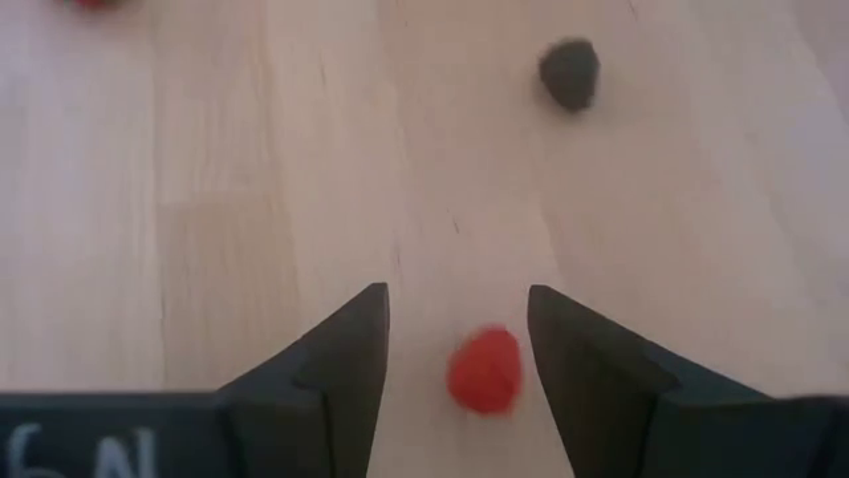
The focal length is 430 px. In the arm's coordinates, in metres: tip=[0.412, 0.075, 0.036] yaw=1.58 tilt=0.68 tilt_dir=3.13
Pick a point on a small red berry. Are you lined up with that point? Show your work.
Small red berry: pixel (484, 369)
Going straight down, the gripper lands at: (452, 328)
Error right in the picture ≈ 0.009 m
Error up in the picture ≈ -0.014 m
Picture right, in the arm's axes = (cos(yaw), sin(yaw)) = (cos(1.58), sin(1.58)) = (-0.009, 1.000)
Picture up, in the arm's axes = (-sin(yaw), cos(yaw)) = (-1.000, -0.009)
Move = error right × picture right + error up × picture up = 0.009 × (-0.009, 1.000) + (-0.014) × (-1.000, -0.009) = (0.014, 0.009) m
Target = tip + move = (0.412, 0.075) + (0.014, 0.009) = (0.426, 0.084) m
Length of the move = √(0.014² + 0.009²) = 0.017 m
Lined up (within 0.02 m)? 0.017 < 0.02, so yes
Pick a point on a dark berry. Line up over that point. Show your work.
Dark berry: pixel (571, 73)
Going straight down, the gripper lands at: (452, 328)
Error right in the picture ≈ 0.046 m
Error up in the picture ≈ 0.095 m
Picture right, in the arm's axes = (cos(yaw), sin(yaw)) = (cos(1.58), sin(1.58)) = (-0.009, 1.000)
Picture up, in the arm's axes = (-sin(yaw), cos(yaw)) = (-1.000, -0.009)
Move = error right × picture right + error up × picture up = 0.046 × (-0.009, 1.000) + 0.095 × (-1.000, -0.009) = (-0.095, 0.045) m
Target = tip + move = (0.412, 0.075) + (-0.095, 0.045) = (0.317, 0.120) m
Length of the move = √((-0.095)² + 0.045²) = 0.105 m
Lined up to begin with (within 0.02 m)? 0.105 ≥ 0.02, so no
